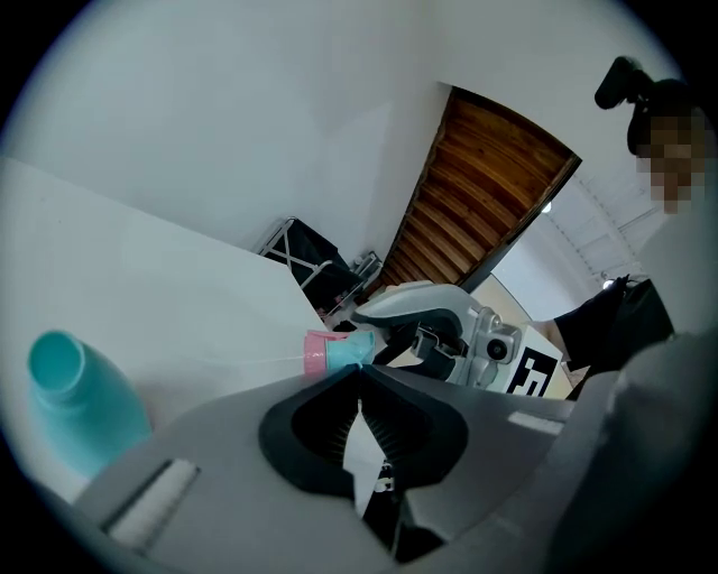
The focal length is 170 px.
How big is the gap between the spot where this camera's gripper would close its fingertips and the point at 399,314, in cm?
4.2

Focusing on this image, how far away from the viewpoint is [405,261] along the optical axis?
2860mm

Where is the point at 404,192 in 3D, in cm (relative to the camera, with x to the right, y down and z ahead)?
(54.1, -108.4, 185.2)

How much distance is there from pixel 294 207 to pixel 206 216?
580mm

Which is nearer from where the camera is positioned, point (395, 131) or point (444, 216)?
point (395, 131)

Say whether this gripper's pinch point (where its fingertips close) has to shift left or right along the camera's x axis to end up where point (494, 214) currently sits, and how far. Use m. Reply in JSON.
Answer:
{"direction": "right", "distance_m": 1.311}

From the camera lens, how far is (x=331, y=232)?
5.237ft

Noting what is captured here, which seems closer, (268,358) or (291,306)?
(268,358)

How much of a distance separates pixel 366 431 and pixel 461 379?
10.96 inches

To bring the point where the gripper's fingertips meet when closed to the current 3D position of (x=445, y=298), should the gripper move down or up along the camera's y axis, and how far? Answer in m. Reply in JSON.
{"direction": "up", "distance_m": 0.040}

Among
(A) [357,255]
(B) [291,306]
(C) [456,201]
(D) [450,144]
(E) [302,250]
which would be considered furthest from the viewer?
(A) [357,255]

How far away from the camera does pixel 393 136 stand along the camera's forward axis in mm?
1119

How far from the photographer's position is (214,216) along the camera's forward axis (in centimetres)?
77.8

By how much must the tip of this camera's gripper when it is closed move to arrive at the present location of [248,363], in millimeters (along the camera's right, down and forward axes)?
(-166, 63, 94)

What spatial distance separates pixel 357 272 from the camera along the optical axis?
2387mm

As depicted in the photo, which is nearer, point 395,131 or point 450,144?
point 395,131

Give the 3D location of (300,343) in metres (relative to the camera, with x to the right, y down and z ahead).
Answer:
(-0.125, 0.130, 0.339)

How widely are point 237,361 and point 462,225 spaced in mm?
2233

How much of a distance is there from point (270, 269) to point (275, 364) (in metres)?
0.308

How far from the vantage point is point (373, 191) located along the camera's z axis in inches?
59.52

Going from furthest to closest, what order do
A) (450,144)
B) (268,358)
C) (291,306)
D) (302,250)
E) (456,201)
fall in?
(456,201)
(450,144)
(302,250)
(291,306)
(268,358)

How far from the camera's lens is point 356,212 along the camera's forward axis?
159.8 centimetres

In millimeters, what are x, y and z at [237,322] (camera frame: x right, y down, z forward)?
(-199, 65, 239)

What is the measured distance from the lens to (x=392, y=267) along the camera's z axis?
3.074 metres

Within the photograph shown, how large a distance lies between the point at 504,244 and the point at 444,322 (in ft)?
6.611

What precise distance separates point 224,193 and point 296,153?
47.5 cm

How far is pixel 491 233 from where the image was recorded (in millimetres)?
1494
